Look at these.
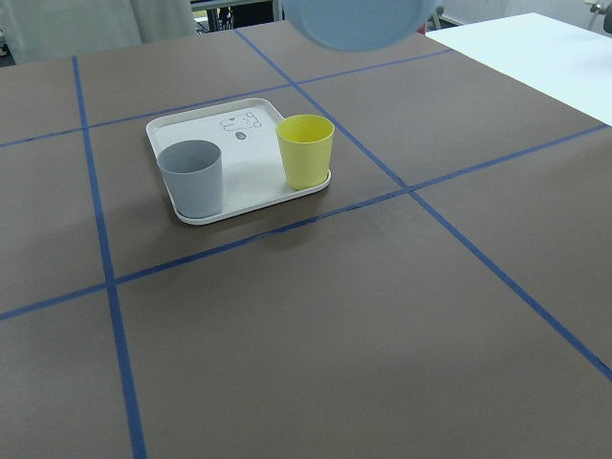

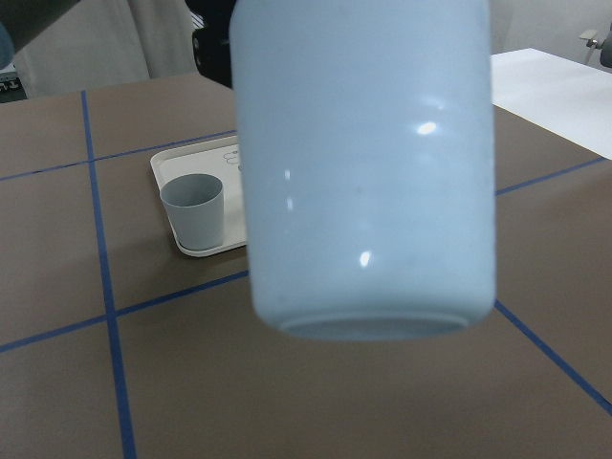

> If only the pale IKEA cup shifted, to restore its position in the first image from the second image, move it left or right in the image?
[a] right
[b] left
[a]
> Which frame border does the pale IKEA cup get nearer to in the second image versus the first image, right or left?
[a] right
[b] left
[b]
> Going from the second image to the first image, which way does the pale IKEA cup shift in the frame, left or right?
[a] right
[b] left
[a]
